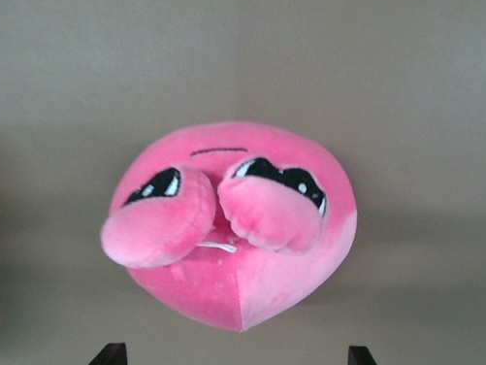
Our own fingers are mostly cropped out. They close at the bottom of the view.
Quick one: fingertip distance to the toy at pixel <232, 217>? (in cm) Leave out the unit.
6.2
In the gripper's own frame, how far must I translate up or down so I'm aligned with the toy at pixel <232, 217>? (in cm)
5.8 up
